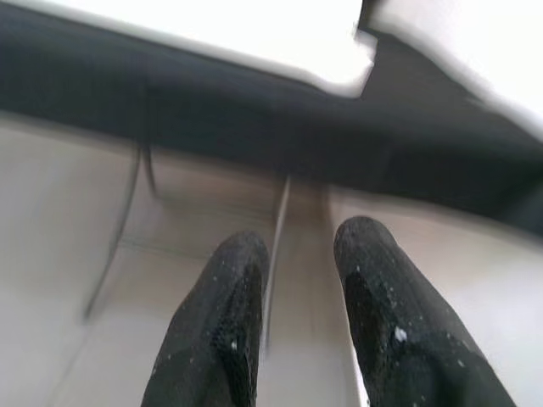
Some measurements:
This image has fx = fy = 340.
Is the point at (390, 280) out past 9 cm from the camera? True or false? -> false
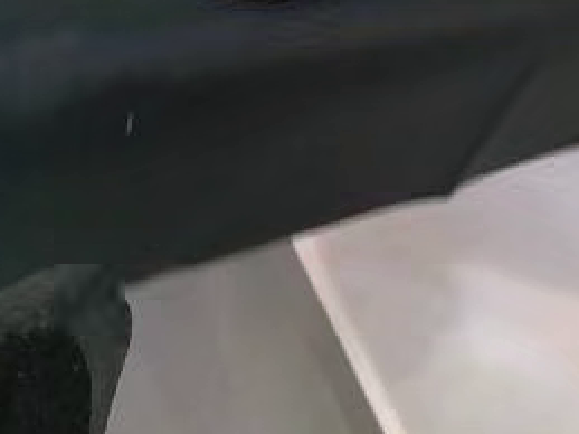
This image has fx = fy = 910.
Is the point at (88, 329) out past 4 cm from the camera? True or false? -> true
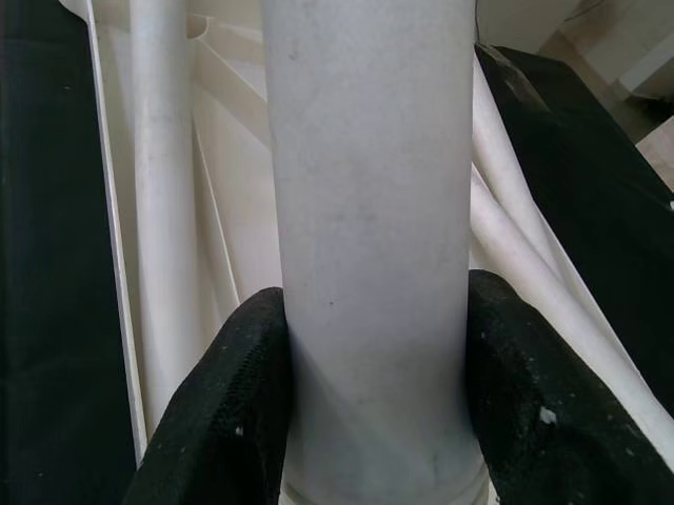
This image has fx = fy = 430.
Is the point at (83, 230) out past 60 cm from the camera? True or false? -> false
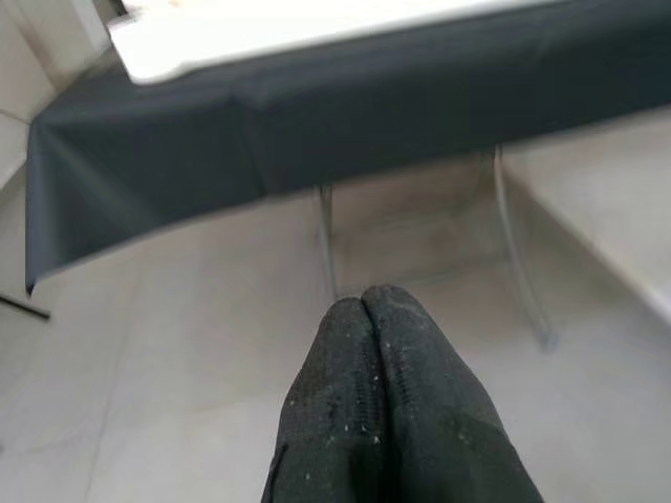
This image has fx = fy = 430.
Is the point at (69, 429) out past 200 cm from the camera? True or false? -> false
